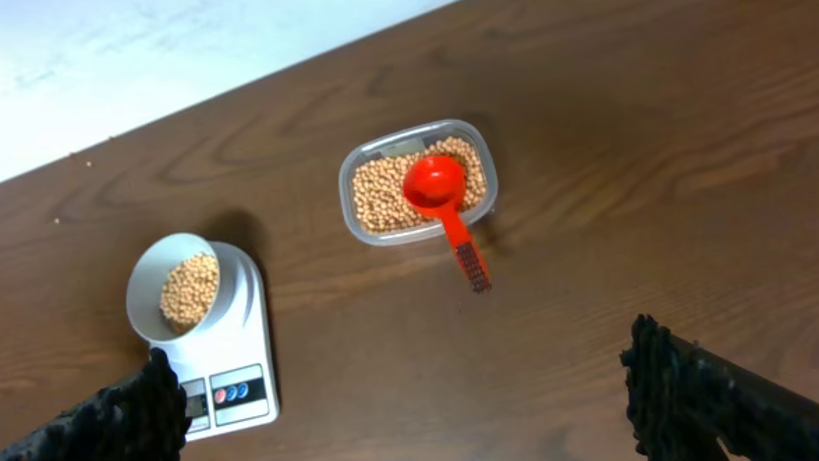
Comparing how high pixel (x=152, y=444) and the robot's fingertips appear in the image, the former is lower.
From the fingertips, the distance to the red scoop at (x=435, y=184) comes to 392 millimetres.
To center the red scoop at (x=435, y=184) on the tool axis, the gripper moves 47 millimetres right and 97 millimetres down.
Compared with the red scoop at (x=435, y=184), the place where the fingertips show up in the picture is lower.
